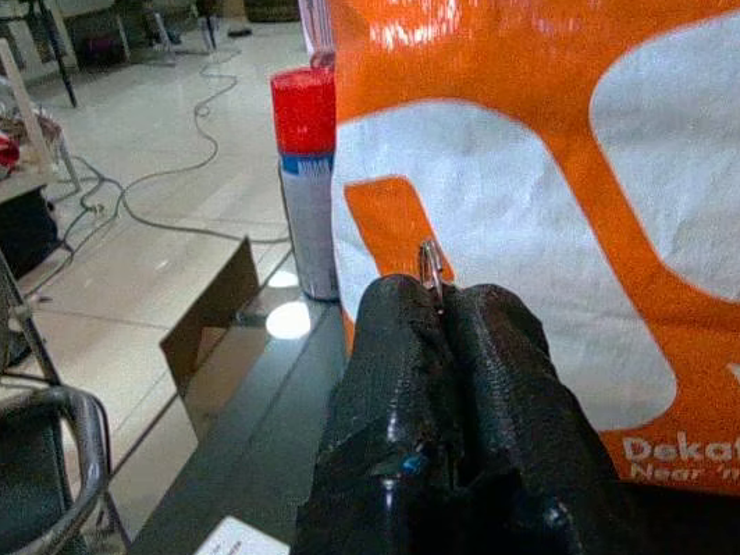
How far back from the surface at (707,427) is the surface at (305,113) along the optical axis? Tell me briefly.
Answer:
143 millimetres farther.
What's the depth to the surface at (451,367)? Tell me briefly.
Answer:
Depth: 73 millimetres.
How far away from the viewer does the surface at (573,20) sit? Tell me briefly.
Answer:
174 millimetres.
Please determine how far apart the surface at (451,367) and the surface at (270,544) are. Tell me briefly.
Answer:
About 256 millimetres apart.
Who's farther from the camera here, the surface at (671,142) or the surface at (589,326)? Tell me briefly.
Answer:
the surface at (589,326)
